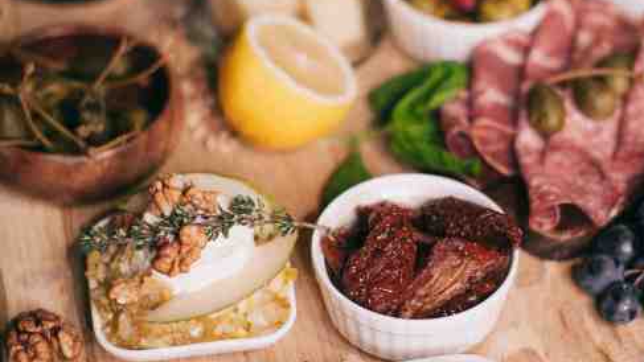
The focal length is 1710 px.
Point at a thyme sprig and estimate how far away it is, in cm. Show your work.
Pixel: (185, 217)
Endpoints: (80, 238), (310, 222)
Span in the image = √((310 - 80)² + (238 - 222)²) = 231 px
Real span ≈ 9.5 cm
Distance from the camera = focal length × real span / span in the image = 1710 × 9.5 / 231 = 70.3 cm
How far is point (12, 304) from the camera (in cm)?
73.3
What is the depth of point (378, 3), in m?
0.880
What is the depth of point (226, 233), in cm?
70.0
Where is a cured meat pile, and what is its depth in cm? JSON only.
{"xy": [581, 143], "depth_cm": 78.8}
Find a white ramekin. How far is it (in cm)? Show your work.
Pixel: (393, 328)
Endpoints: (372, 180), (433, 354)
Span in the image = √((433 - 372)² + (354 - 180)²) = 184 px
Real span ≈ 7.6 cm
Distance from the camera = focal length × real span / span in the image = 1710 × 7.6 / 184 = 70.6 cm
